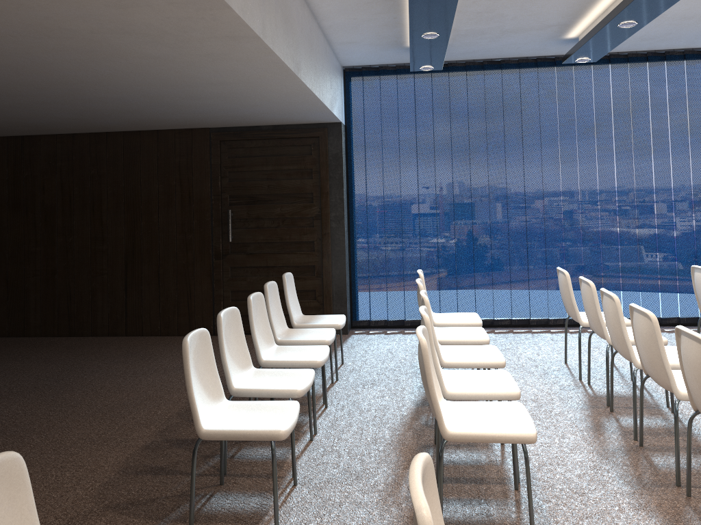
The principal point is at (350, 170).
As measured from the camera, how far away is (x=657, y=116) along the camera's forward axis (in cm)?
685

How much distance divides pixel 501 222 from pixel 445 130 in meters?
1.26

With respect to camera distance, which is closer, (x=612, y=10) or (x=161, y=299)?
(x=612, y=10)

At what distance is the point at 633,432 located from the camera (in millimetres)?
3767

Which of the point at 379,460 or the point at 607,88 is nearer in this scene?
the point at 379,460

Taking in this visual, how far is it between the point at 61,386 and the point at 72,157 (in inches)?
119

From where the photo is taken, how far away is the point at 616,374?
510 centimetres

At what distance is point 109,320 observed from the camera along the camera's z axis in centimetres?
717

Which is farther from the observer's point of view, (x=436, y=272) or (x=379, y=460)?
(x=436, y=272)

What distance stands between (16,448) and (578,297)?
18.5 feet

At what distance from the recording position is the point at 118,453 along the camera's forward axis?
3.79 m

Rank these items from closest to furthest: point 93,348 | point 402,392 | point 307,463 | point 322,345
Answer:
point 307,463 → point 322,345 → point 402,392 → point 93,348

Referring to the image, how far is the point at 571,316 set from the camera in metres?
5.20

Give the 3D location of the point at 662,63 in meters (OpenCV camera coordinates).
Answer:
(3.58, -1.22, 6.90)

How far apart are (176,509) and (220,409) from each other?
52 cm

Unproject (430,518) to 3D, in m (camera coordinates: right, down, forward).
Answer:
(0.17, 0.76, 1.30)

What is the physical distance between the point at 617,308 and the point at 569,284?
1230 mm

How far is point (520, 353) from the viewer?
5884mm

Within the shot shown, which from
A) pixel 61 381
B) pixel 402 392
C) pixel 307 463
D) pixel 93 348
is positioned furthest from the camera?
pixel 93 348

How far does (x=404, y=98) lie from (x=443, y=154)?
32.5 inches

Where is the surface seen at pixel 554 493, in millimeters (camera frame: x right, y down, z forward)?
(1059, 1688, 3121)

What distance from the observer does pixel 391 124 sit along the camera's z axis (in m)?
7.17

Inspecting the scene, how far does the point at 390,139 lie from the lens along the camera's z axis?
23.5 ft
